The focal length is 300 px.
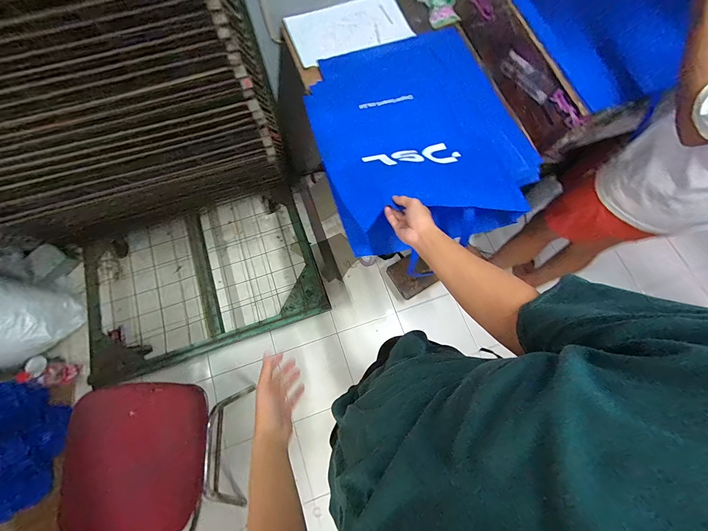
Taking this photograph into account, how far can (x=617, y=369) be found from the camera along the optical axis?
0.185m

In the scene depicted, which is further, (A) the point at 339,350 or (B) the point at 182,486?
(A) the point at 339,350

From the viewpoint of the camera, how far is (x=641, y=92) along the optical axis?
27.13 inches

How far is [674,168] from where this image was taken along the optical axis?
65.7 centimetres

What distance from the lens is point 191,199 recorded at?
1463 millimetres

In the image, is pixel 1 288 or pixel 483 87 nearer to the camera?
pixel 483 87

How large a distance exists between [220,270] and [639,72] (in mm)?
1592

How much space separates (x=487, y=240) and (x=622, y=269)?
0.727 m

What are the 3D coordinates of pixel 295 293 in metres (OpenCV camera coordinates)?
(-0.261, 0.124, 1.328)

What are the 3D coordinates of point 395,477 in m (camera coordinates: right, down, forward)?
(0.033, 0.170, 0.239)

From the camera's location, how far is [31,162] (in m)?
1.005

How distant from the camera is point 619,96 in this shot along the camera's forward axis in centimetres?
74.0

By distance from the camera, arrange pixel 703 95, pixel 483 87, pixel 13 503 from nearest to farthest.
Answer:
pixel 703 95 < pixel 483 87 < pixel 13 503

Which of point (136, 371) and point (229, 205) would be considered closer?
point (136, 371)

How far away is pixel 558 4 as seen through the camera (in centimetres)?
83.1

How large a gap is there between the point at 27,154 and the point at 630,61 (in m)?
1.747

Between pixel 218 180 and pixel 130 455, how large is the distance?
1.127m

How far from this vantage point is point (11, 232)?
1.289 m

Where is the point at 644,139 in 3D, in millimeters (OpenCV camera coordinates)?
(672, -292, 689)

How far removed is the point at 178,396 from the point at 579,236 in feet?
4.764

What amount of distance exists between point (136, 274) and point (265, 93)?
3.463 ft

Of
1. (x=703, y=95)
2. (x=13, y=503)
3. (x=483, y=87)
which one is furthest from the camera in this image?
(x=13, y=503)

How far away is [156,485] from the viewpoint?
913 mm
